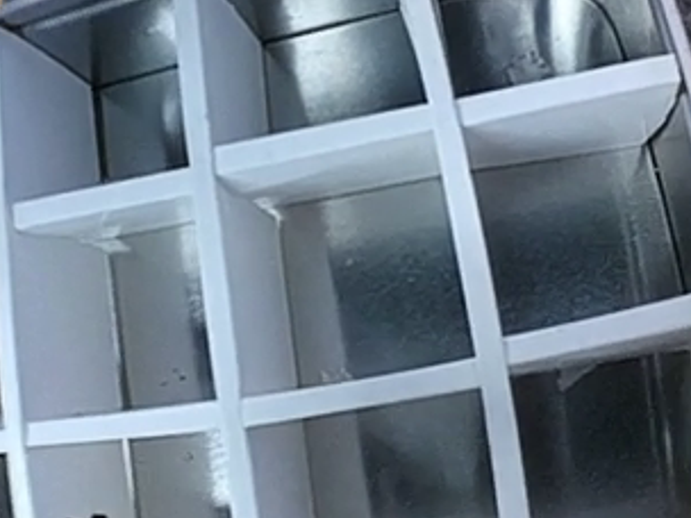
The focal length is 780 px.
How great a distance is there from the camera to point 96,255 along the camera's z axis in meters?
0.183

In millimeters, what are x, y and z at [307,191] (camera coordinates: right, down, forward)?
(-8, -14, 168)

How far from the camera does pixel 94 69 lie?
0.181 meters

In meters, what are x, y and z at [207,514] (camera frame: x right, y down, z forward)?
(-0.032, 0.061, 0.178)

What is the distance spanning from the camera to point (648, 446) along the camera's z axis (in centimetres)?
16.2

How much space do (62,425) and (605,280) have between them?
0.391ft

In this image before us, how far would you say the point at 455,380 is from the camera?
0.128 meters

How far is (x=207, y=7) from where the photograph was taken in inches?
6.00

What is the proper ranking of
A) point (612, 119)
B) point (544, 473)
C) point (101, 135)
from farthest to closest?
point (101, 135), point (544, 473), point (612, 119)

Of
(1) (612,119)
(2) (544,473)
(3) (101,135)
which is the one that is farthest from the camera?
(3) (101,135)

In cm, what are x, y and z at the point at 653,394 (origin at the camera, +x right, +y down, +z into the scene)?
(6.8, 3.1, 16.4)

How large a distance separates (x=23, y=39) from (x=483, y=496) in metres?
0.146

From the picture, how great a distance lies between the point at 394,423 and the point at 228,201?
6.4 cm

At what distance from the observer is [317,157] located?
14.2 cm

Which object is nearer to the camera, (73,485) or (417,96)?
(73,485)

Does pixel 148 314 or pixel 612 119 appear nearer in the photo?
pixel 612 119

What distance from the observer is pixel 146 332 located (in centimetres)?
19.3

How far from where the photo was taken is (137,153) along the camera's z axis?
190 mm

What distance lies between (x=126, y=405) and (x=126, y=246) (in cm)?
4.1

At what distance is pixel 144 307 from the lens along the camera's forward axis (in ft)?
0.636

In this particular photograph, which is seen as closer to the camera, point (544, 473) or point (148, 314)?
point (544, 473)

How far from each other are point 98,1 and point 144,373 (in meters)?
0.092

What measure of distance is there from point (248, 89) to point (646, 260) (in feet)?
0.317
